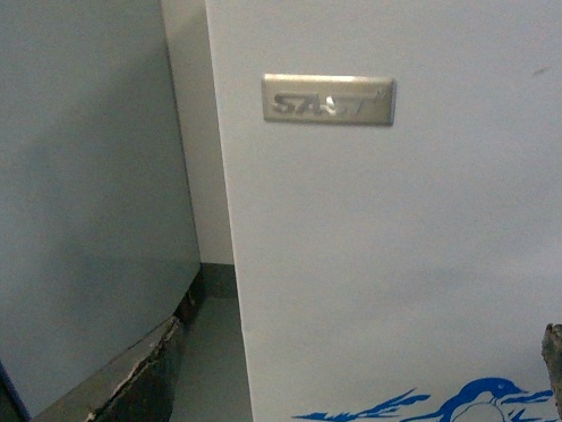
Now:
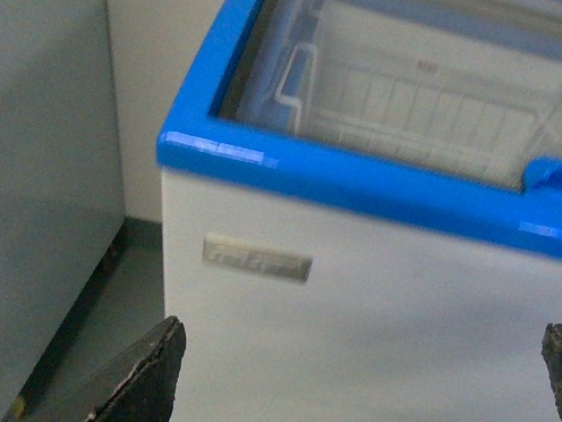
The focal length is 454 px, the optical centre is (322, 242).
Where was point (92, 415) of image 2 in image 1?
on the gripper
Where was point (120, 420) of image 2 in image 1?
on the gripper
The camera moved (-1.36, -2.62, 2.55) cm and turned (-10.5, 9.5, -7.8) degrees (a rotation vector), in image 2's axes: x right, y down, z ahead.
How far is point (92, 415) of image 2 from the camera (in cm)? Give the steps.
Match in image 1: it moves with the camera, so can't triangulate
Depth ≈ 6.8 cm
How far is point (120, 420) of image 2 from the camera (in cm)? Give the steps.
Match in image 1: it moves with the camera, so can't triangulate
Depth ≈ 7.3 cm
